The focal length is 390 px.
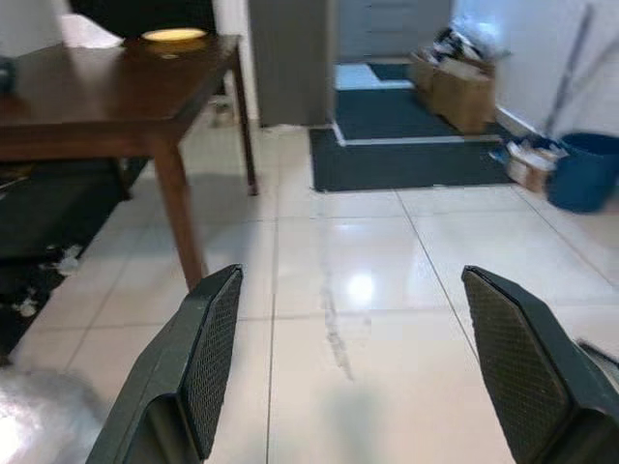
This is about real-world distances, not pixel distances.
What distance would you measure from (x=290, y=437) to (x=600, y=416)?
91.9 cm

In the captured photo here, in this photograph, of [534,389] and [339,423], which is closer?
[534,389]

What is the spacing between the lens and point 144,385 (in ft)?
0.23

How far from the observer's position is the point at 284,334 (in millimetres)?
1088

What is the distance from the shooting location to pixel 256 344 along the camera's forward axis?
3.490 ft

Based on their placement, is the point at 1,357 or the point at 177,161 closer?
the point at 177,161

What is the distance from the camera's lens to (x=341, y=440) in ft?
2.80

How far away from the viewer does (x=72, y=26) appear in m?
1.25

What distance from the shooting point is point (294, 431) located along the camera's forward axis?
874mm

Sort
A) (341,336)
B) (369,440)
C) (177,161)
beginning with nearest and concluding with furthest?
(177,161)
(369,440)
(341,336)

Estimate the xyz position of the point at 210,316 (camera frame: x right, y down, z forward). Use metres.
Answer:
(-0.021, 0.019, 0.084)

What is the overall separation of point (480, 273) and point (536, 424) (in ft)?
0.14

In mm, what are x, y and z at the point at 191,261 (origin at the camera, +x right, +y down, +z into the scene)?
(-242, 72, 798)

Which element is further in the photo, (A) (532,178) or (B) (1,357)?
(A) (532,178)

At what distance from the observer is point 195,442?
7.4 cm

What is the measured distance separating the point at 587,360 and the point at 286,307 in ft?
3.69

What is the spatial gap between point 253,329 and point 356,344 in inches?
11.42

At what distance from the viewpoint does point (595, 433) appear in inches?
2.56

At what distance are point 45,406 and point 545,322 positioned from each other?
2.765 ft

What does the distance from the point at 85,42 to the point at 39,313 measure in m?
0.87

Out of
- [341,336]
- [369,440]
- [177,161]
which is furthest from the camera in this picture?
[341,336]

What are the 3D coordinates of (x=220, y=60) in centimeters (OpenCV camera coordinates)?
(-23.8, -44.1, 103.8)

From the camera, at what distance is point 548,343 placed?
7.5cm
